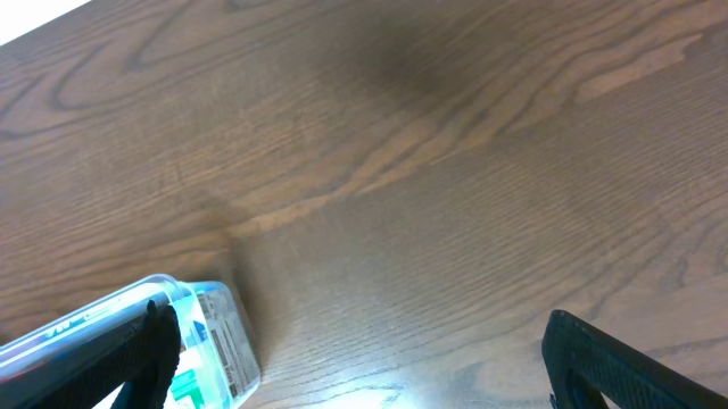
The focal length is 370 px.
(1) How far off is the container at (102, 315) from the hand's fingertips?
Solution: 269 mm
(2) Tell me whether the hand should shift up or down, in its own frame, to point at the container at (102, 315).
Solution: down
